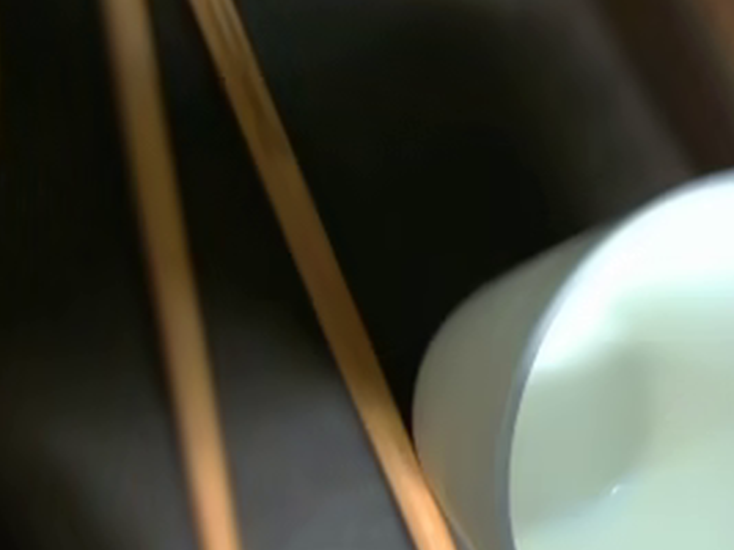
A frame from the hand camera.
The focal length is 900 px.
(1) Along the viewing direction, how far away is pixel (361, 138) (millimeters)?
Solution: ~178mm
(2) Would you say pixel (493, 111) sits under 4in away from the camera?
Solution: No
